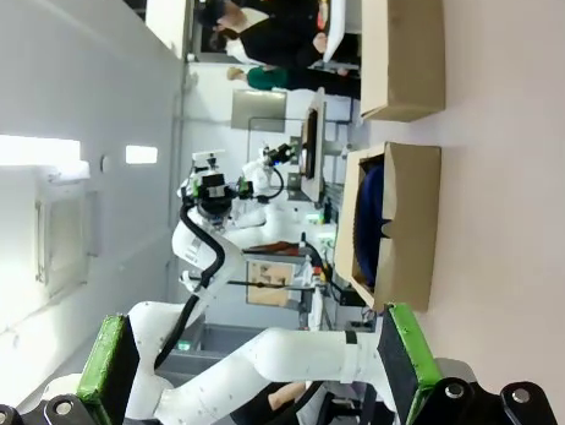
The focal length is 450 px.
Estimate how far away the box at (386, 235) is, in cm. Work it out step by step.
Actual size ≈ 23.7 cm
Endpoints: (379, 310), (395, 143)
Apparent size = √((395 − 379)² + (310 − 143)²) = 168 px
Distance from the camera = focal length × actual size ÷ apparent size = 450 × 23.7 ÷ 168 = 63.5 cm
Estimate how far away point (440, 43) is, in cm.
55.6
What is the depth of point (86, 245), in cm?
323.0
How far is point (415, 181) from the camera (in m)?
0.587
